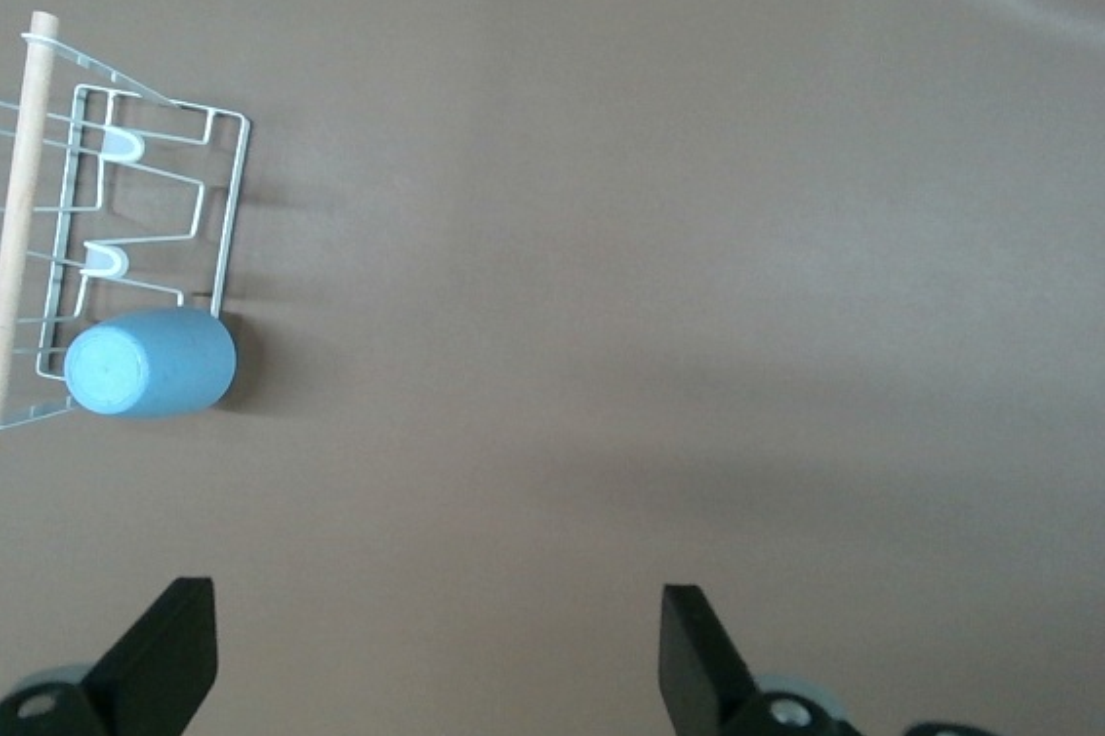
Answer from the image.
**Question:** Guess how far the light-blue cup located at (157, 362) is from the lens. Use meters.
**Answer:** 0.45 m

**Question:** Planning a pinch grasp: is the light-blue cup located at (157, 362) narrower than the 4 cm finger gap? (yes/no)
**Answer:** No

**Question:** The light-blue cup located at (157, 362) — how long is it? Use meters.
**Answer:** 0.11 m

